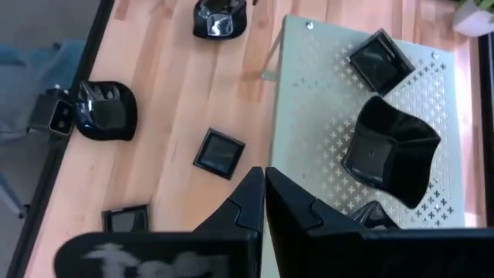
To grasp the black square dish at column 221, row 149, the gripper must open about sixty-one millimetres.
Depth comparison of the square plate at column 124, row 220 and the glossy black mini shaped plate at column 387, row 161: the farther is the square plate.
